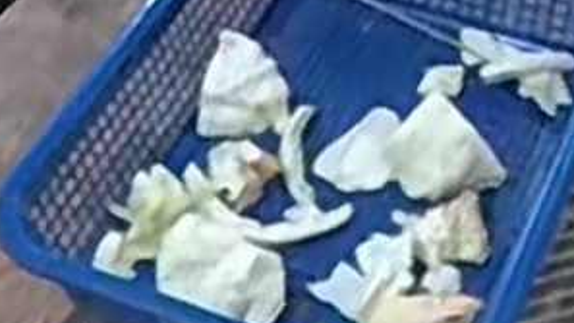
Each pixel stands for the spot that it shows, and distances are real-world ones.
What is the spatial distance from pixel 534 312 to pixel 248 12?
0.251 meters

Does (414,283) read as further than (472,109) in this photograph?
No

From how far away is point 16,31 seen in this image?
0.905 m

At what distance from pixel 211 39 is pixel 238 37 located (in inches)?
0.78

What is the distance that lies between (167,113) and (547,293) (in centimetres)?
23.4

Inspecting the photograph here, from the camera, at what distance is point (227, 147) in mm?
797

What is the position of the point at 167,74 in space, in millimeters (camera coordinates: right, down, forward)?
(-68, -50, 801)

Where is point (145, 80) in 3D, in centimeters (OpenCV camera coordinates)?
(-7.9, -4.6, 78.7)

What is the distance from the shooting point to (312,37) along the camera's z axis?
86.8cm

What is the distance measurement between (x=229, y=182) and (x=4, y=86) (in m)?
0.176

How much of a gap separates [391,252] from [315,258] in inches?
1.85

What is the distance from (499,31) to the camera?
2.805 feet

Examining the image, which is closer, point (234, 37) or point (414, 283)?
point (414, 283)

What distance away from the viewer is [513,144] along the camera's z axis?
2.730 ft

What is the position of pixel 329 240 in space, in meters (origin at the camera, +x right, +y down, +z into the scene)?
(0.023, 0.043, 0.772)

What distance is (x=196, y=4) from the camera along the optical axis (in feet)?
2.689

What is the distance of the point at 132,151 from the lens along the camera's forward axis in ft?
2.540

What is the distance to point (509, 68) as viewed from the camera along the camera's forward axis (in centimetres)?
84.2

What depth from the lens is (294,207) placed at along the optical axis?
778 millimetres

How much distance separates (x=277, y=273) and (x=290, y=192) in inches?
2.85
